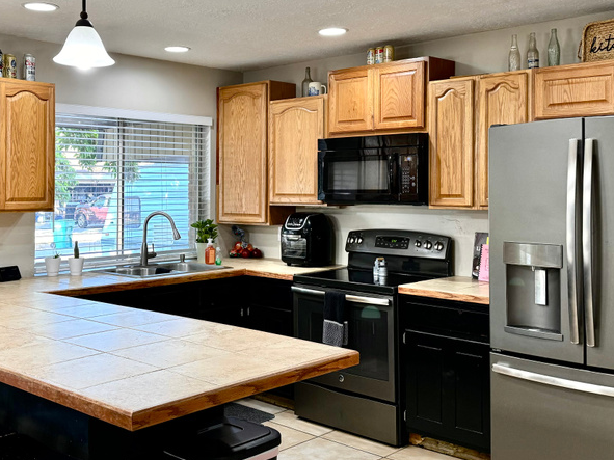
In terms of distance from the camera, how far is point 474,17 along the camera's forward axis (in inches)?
155

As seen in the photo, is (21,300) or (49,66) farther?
(49,66)

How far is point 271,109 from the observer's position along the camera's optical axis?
5.17m

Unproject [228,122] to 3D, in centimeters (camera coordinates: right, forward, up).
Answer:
(-61, 545, 83)

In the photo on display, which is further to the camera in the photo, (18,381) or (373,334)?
(373,334)

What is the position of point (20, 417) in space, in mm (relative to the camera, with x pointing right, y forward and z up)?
(-1019, 2501, -669)

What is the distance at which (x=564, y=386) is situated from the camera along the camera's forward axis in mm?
3301

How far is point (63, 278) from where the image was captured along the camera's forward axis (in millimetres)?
4293

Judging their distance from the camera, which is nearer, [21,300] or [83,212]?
[21,300]

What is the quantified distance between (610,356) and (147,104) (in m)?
3.34

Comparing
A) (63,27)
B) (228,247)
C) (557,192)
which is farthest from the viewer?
(228,247)

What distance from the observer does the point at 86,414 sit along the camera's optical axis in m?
2.10

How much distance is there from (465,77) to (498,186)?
3.16ft

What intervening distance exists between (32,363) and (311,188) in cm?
303

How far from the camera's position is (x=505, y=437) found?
11.6 feet

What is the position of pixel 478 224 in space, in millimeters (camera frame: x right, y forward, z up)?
(1039, 4538, 39)

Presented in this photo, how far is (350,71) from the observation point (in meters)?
4.64

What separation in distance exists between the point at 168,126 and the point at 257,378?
3.50m

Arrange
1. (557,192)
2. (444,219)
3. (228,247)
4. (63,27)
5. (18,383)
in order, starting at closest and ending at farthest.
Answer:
(18,383)
(557,192)
(63,27)
(444,219)
(228,247)

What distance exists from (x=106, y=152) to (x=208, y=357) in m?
2.91

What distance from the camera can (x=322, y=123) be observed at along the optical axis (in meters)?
4.89

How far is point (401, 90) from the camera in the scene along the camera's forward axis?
174 inches

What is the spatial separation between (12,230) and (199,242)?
1414 millimetres
